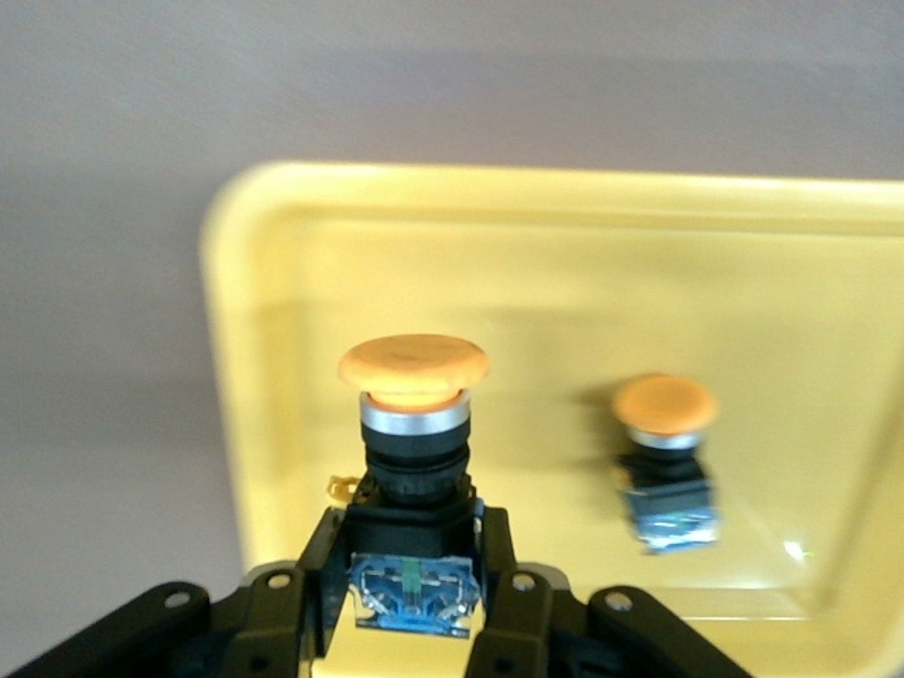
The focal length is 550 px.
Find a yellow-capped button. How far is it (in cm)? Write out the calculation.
Position in the image: (410, 373)
Edges: (339, 373), (486, 373)
Apparent span = 486 - 339 = 147 px
Physical span: about 3.8 cm
Depth = focal length * physical span / apparent span = 550 * 3.8 / 147 = 14.2 cm
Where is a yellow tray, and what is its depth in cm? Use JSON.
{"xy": [757, 288], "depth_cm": 23.3}
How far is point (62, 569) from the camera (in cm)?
28.6
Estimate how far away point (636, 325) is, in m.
0.239
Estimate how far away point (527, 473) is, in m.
0.266
